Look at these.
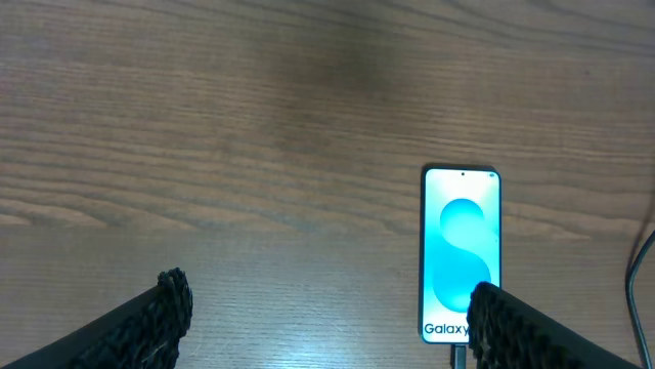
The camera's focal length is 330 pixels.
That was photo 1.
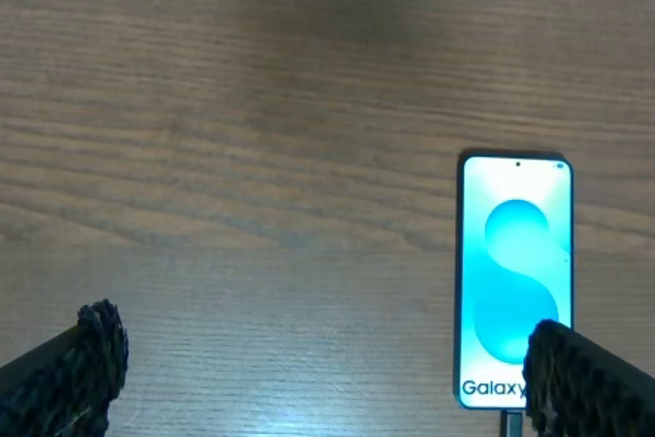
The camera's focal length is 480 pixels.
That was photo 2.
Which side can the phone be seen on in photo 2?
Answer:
right
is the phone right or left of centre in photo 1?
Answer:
right
